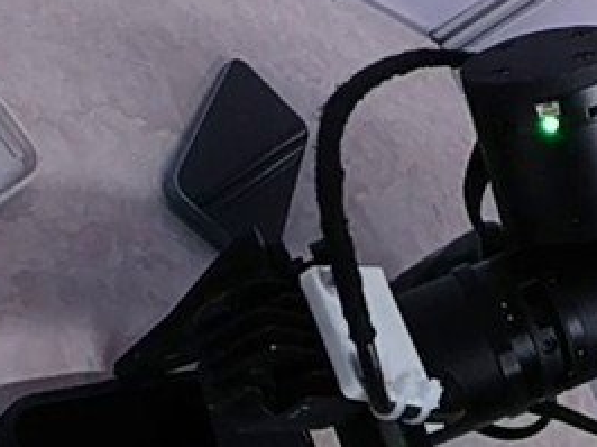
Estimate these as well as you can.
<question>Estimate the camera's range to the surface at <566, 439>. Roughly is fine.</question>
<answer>about 59 cm</answer>
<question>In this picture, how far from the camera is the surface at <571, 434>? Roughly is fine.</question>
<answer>about 61 cm</answer>
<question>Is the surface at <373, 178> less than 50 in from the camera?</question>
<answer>yep</answer>
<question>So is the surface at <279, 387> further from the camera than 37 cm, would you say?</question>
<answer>nope</answer>
